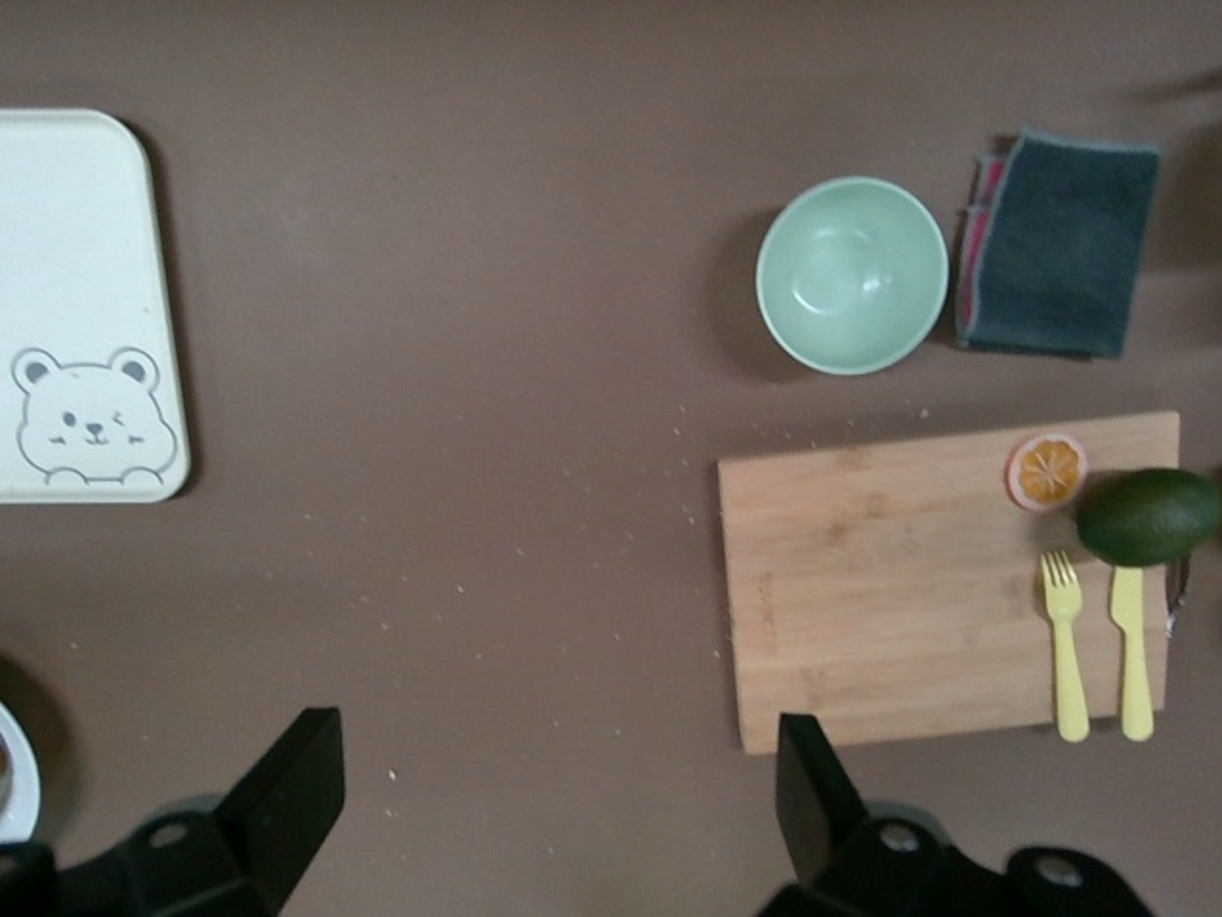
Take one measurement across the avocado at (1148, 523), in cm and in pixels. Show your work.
Real size: about 6.3 cm
Edges: (1148, 469), (1148, 564)
Apparent size = 564 - 469 = 95 px
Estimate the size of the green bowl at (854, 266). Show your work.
Real size: about 12.0 cm
Edges: (852, 178), (852, 373)
Apparent size = 373 - 178 = 195 px
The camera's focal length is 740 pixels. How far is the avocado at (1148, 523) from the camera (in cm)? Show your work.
Distance = focal length * real size / apparent size = 740 * 6.3 / 95 = 49.1 cm
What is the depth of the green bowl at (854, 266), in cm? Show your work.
Distance = focal length * real size / apparent size = 740 * 12.0 / 195 = 45.5 cm
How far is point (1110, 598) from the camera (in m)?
0.545
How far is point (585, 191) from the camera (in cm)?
50.0
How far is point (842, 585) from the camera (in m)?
0.545
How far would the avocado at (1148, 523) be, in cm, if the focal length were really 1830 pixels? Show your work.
Distance = focal length * real size / apparent size = 1830 * 6.3 / 95 = 121.4 cm
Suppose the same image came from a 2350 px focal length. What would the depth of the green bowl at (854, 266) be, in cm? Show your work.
Distance = focal length * real size / apparent size = 2350 * 12.0 / 195 = 144.6 cm
